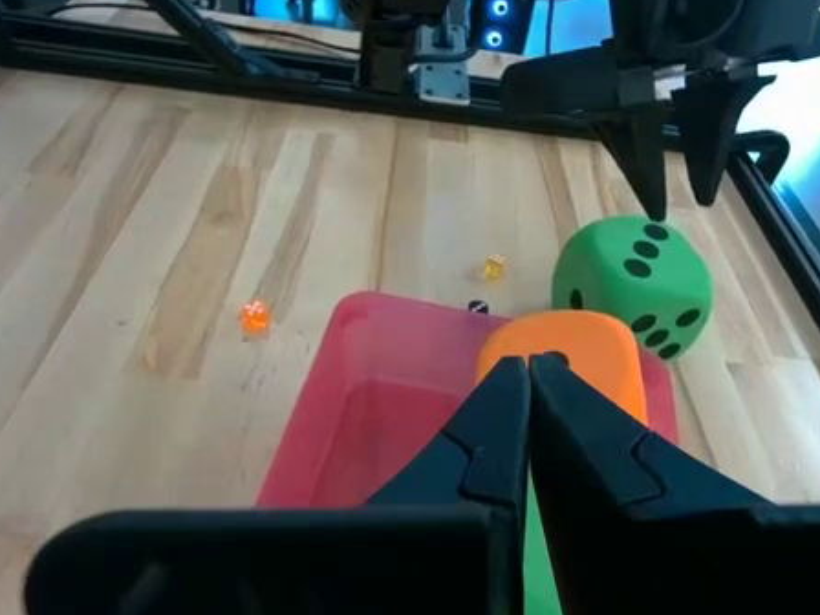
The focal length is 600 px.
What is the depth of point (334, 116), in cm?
57.9
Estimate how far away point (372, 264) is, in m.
0.442
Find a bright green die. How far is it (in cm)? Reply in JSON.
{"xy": [628, 271], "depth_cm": 35.8}
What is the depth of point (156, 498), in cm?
29.6
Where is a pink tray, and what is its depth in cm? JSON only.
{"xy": [388, 381], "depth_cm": 37.0}
